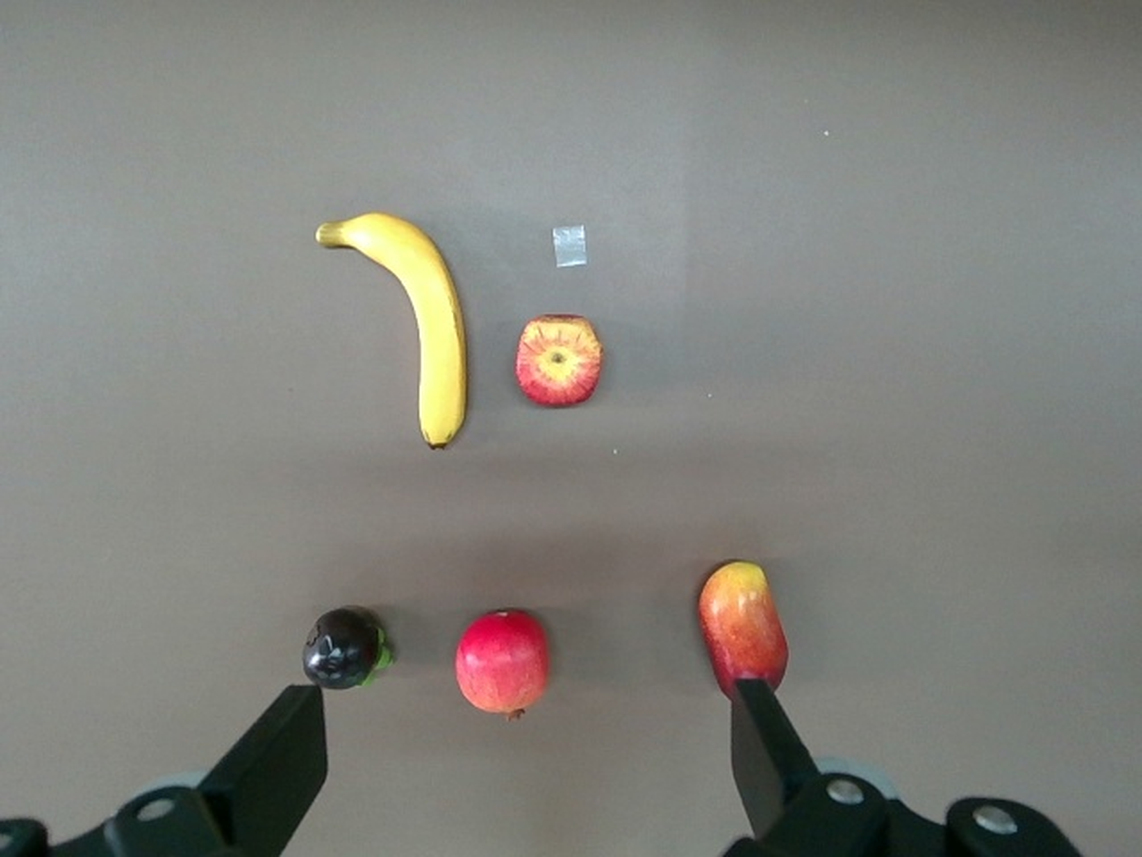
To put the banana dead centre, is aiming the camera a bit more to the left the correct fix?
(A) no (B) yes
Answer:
(B)
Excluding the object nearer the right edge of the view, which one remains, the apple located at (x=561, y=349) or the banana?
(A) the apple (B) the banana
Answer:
(B)
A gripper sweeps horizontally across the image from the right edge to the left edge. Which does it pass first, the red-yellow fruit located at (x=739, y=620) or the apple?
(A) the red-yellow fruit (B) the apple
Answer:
(A)
